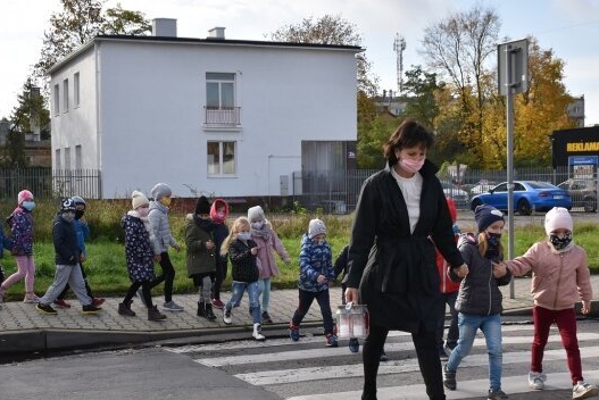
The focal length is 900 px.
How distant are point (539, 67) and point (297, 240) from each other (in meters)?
50.0

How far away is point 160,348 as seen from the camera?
9.42 metres

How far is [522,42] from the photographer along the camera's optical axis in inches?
493

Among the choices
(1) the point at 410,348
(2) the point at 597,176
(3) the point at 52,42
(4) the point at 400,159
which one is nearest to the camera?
(4) the point at 400,159

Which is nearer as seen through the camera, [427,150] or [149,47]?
[427,150]

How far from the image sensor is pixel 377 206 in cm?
584

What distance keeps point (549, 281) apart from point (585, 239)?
13950 millimetres

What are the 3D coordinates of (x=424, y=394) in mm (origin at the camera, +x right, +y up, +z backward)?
(954, -1489, -6911)

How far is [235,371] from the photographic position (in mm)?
7986

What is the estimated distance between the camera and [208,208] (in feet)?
36.7

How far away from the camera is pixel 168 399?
22.3ft

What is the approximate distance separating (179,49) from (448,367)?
35.2 meters

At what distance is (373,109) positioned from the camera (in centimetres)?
7342

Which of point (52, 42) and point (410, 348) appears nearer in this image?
point (410, 348)

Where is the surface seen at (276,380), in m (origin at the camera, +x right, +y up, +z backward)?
(-0.19, -1.51, -7.55)

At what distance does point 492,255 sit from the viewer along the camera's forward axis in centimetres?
695

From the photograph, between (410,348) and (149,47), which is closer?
(410,348)

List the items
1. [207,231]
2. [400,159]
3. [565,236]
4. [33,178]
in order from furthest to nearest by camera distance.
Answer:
[33,178], [207,231], [565,236], [400,159]

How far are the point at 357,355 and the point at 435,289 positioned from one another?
10.2 feet

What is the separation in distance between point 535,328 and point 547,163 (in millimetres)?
60075

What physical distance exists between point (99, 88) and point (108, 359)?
32.1m

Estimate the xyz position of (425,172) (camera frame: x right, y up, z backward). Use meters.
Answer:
(0.82, 0.18, -5.95)

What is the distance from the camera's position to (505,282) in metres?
6.95
